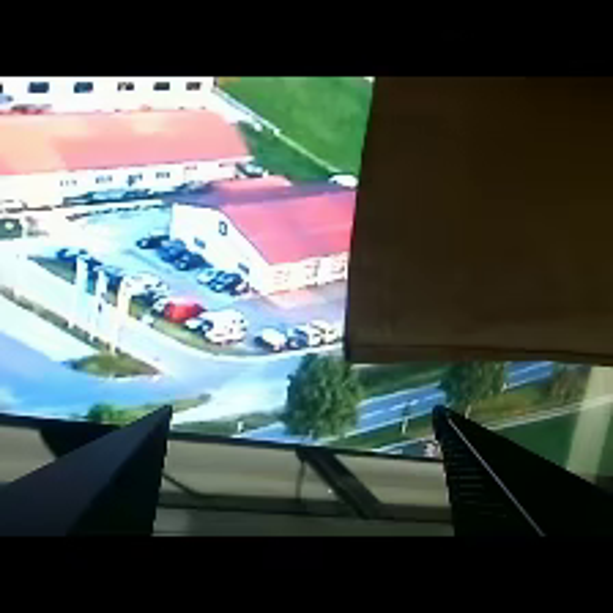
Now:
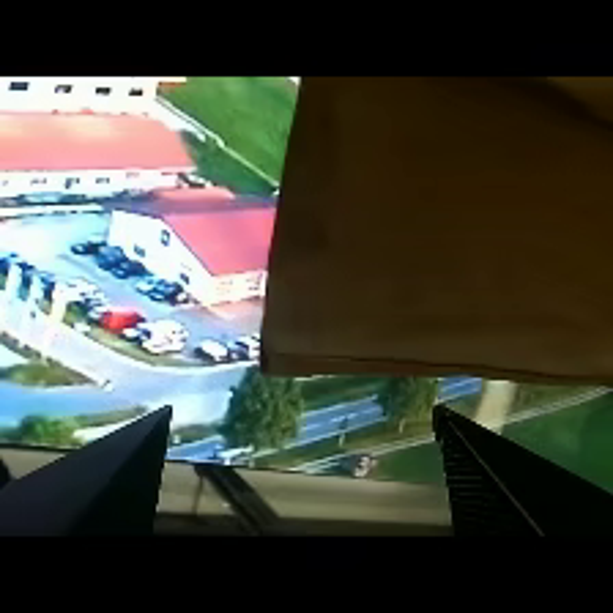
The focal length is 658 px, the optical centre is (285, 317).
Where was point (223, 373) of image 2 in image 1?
[281, 361]
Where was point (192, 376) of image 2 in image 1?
[252, 364]
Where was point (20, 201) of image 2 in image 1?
[88, 198]
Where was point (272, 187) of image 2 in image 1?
[329, 173]
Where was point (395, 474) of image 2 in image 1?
hidden
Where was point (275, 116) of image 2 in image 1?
[331, 102]
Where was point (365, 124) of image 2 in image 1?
[424, 106]
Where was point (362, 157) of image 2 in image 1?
[422, 140]
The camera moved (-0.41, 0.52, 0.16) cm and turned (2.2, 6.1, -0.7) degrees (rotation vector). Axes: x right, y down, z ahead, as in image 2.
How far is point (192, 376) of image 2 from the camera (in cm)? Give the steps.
In image 1: (252, 364)
Lens distortion: small
With the camera's turn undone = (252, 364) rotated by (-2.2, -6.1, 0.7) degrees = (180, 389)
Shift in y = 389 - 376 = 13 px
Pixels from centre = 389 - 317 = 72 px
Depth = (focal length · move down - pixels from centre · move ahead) / shift = (658 · 0.52 - 72 · 0.16) / 13 = (342.16 - 11.52) / 13 = 330.64 / 13 = 25.4 cm
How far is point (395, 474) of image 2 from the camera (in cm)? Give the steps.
In image 1: hidden, so can't triangulate
Depth by eye ≈ 29.1 cm
